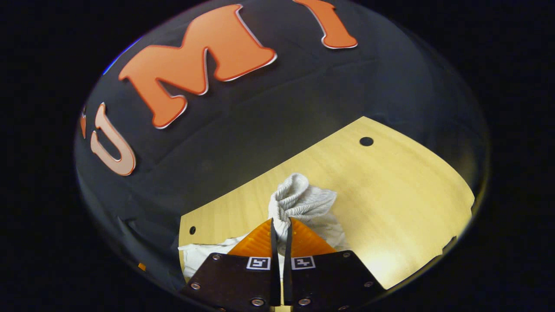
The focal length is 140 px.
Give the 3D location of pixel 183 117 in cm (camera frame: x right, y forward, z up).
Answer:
(-27.9, 31.9, 14.0)

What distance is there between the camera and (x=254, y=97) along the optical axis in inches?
14.45

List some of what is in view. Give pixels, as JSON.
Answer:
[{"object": "wooden table", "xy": [403, 182]}]

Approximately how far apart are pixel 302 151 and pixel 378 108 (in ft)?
1.526

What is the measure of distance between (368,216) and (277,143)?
1.406ft

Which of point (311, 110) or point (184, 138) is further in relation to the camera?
point (311, 110)

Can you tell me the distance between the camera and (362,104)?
534 mm

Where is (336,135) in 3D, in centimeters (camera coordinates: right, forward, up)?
(28.1, 62.1, 13.0)

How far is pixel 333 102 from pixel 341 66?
177mm

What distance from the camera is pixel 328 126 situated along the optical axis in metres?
0.574

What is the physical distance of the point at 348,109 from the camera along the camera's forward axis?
1.772 ft

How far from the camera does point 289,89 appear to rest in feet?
1.264

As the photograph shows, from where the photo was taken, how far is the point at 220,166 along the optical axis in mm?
505

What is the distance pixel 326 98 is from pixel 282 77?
8.06 inches

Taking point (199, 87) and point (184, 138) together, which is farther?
point (184, 138)

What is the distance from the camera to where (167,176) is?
1.403 feet

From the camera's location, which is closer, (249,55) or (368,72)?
(249,55)

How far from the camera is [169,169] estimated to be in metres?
0.413
